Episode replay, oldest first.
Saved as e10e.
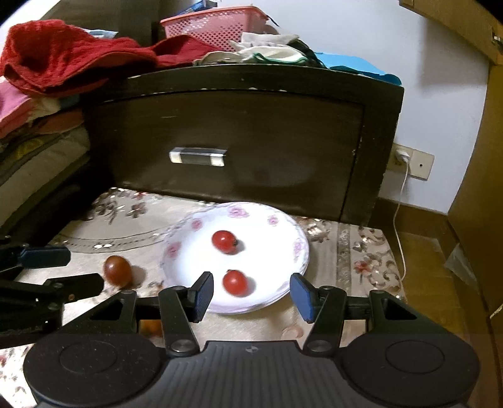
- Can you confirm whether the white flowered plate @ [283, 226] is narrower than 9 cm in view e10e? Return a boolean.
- false
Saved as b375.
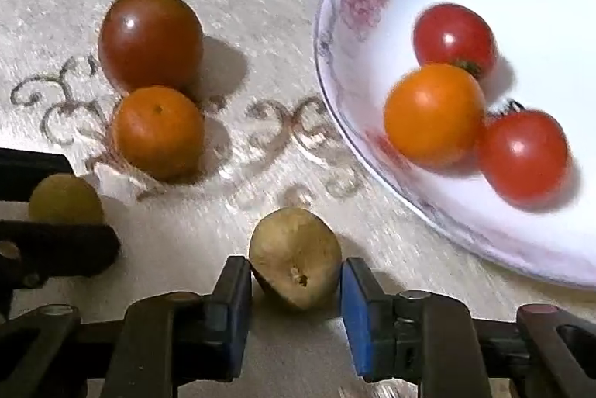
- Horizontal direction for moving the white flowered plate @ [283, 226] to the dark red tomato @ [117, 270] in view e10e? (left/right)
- left
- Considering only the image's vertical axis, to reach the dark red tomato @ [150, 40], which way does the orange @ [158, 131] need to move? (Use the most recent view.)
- up
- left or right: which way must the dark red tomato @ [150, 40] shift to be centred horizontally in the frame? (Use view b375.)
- right
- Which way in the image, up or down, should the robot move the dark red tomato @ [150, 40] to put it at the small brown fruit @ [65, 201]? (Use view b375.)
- down
